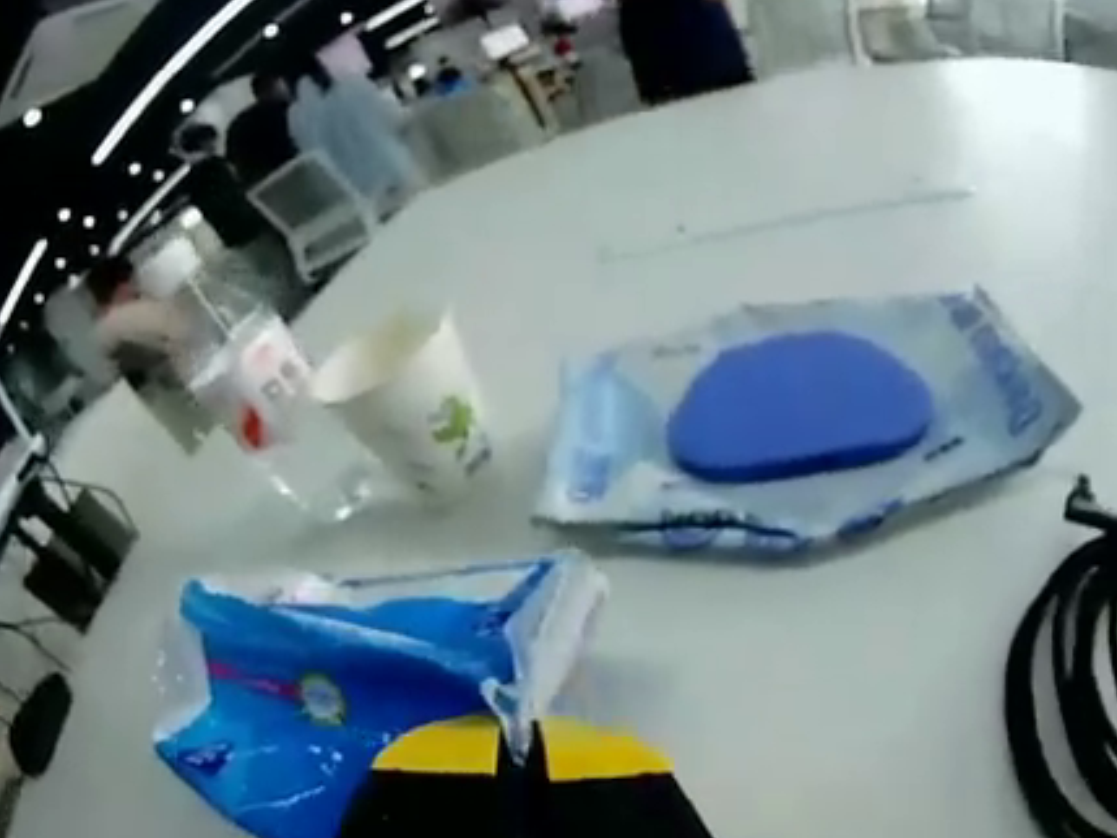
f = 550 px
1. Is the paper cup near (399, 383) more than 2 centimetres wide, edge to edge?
yes
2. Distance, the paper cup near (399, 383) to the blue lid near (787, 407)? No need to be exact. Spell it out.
fifteen centimetres
